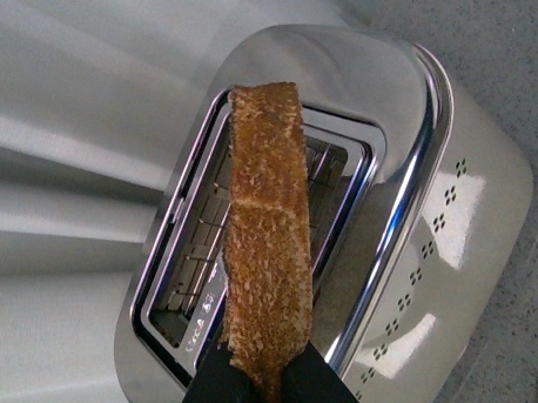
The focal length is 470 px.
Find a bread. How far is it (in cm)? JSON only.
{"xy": [266, 252], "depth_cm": 8.1}
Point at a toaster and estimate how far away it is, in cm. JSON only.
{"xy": [419, 183], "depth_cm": 19.4}
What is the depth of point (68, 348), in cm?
35.1
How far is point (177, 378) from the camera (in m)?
0.268
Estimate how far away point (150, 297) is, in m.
0.298
